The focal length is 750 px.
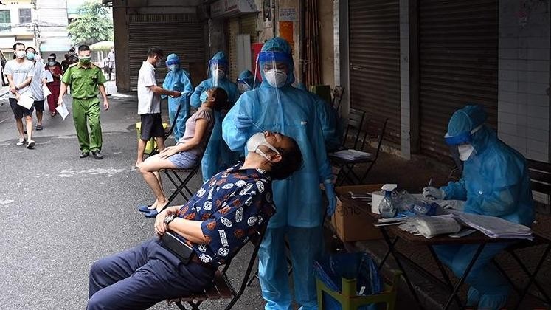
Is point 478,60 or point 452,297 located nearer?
point 452,297

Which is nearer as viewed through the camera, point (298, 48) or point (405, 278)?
point (405, 278)

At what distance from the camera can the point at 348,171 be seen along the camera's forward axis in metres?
7.84

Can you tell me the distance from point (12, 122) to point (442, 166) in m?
12.0

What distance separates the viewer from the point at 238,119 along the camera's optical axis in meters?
4.77

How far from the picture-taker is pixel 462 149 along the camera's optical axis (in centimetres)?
439

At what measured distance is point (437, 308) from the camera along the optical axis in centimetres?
499

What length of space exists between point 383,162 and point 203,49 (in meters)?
19.3

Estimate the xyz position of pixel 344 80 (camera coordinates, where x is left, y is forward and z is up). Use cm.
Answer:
(-118, 1294, 129)

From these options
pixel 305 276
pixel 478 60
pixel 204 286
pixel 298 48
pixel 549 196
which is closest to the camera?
pixel 204 286

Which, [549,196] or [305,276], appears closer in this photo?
[305,276]

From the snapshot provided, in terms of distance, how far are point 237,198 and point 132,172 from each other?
700 cm

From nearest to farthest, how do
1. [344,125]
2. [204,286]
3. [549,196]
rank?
1. [204,286]
2. [549,196]
3. [344,125]

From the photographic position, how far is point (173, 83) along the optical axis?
11.6 m

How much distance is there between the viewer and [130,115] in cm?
1927

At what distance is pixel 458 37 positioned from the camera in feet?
28.8

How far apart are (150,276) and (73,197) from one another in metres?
5.42

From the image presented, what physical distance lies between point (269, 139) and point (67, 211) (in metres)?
4.85

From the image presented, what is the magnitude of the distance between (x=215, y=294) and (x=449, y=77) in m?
5.94

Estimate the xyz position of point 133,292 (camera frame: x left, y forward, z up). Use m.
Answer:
(0.71, 3.78, -0.69)

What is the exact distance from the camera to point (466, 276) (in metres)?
4.14

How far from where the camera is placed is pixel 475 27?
8.33m

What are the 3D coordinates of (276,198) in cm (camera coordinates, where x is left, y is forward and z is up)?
(-1, 464, -27)
